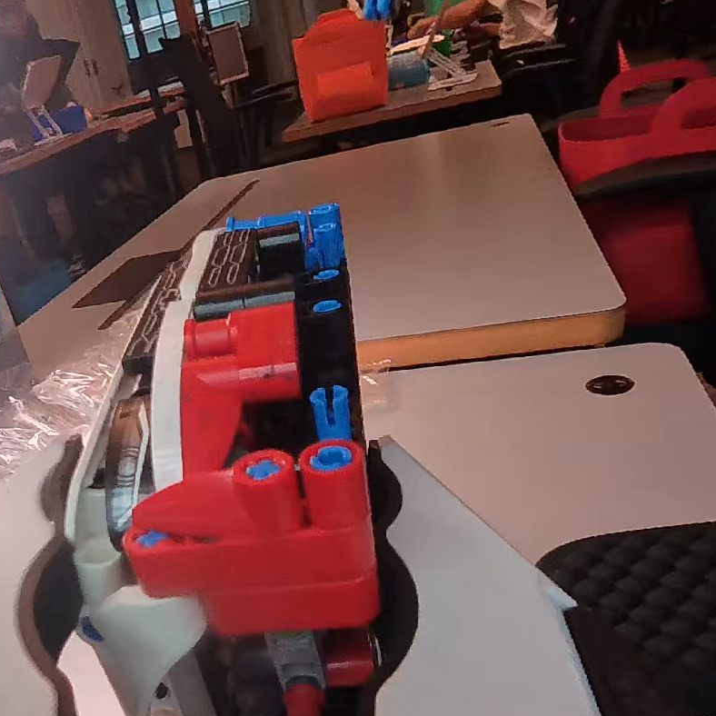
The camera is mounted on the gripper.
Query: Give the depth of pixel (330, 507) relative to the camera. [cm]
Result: The camera is 8.7 centimeters from pixel (330, 507).
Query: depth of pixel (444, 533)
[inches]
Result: That's 4.2 inches.
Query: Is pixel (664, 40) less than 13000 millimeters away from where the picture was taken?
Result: yes
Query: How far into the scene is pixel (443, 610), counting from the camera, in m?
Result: Pixel (443, 610) sits about 0.091 meters away.
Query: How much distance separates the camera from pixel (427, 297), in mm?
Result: It's about 841 millimeters away.
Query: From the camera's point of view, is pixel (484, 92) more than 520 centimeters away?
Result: no
